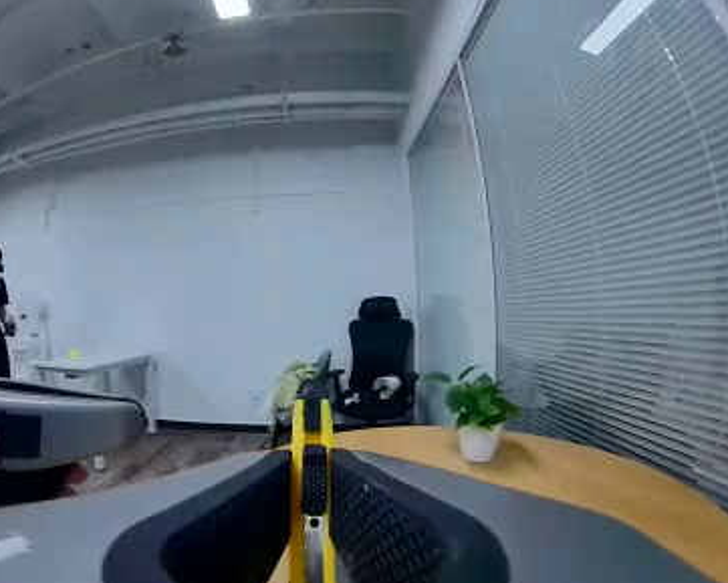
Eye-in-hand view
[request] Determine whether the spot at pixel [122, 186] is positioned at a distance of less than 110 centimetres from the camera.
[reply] No
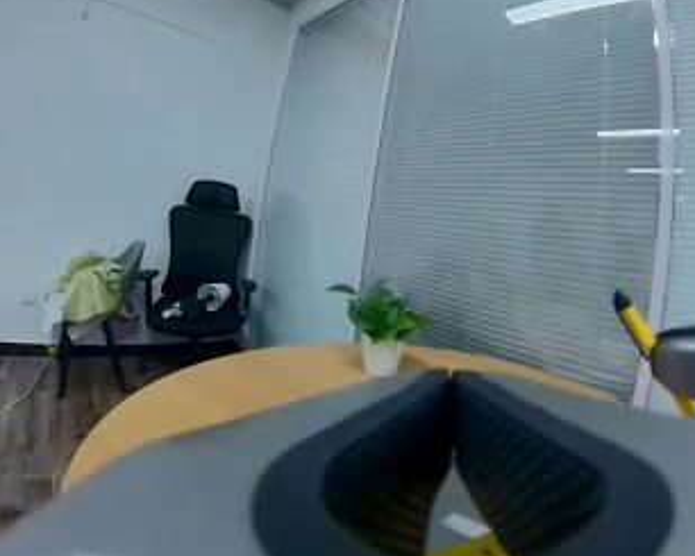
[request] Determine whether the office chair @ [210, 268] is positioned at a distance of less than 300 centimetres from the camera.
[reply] Yes
